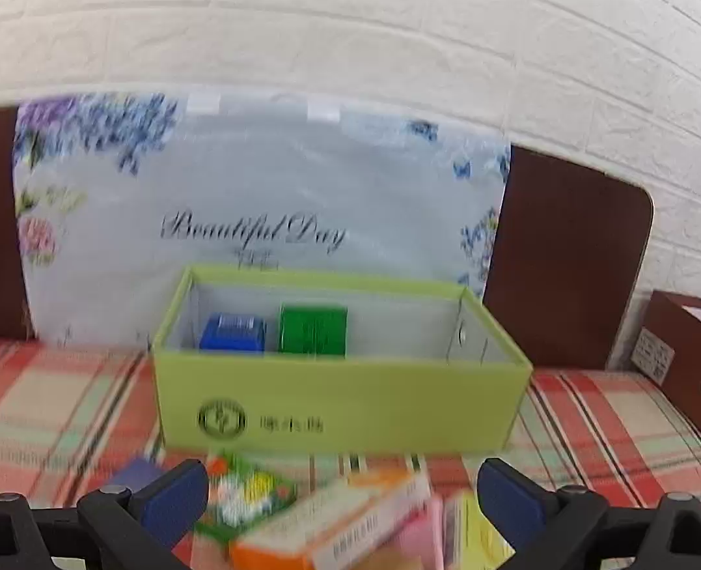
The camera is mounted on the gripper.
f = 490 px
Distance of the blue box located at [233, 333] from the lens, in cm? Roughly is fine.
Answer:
40cm.
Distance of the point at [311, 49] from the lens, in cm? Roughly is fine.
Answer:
41cm.
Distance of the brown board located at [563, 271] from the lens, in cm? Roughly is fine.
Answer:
51cm.
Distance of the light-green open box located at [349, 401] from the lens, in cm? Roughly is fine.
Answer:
33cm.
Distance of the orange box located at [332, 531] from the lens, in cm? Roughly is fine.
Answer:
23cm.
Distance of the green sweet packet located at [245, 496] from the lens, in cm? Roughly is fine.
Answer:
28cm.
